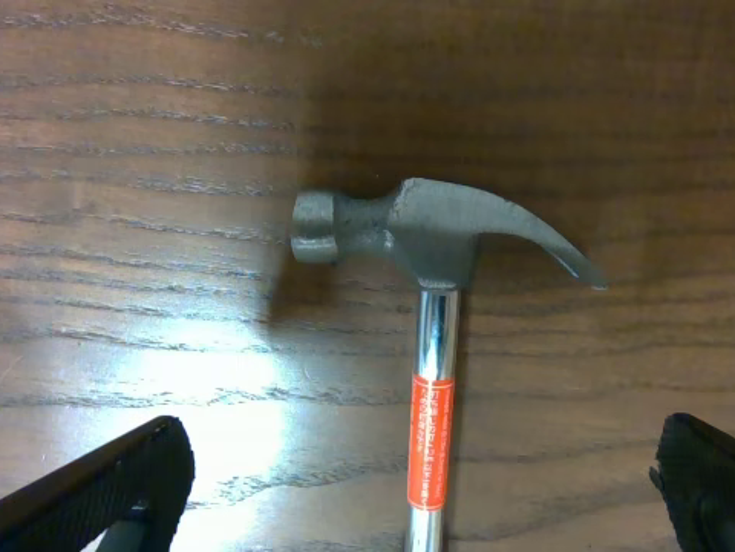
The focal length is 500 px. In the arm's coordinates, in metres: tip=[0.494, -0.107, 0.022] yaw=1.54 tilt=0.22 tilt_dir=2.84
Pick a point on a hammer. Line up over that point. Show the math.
Hammer: pixel (417, 227)
Where the gripper would land: (409, 405)
Offset right in the picture ≈ 0.002 m
Offset up in the picture ≈ 0.042 m
Picture right, in the arm's axes = (cos(yaw), sin(yaw)) = (cos(1.54), sin(1.54)) = (0.031, 1.000)
Picture up, in the arm's axes = (-sin(yaw), cos(yaw)) = (-1.000, 0.031)
Move = offset right × picture right + offset up × picture up = 0.002 × (0.031, 1.000) + 0.042 × (-1.000, 0.031) = (-0.042, 0.003) m
New position = tip + move = (0.494, -0.107) + (-0.042, 0.003) = (0.452, -0.104) m
Distance to move = √((-0.042)² + 0.003²) = 0.042 m
Lined up to begin with (within 0.02 m)? 0.042 ≥ 0.02, so no
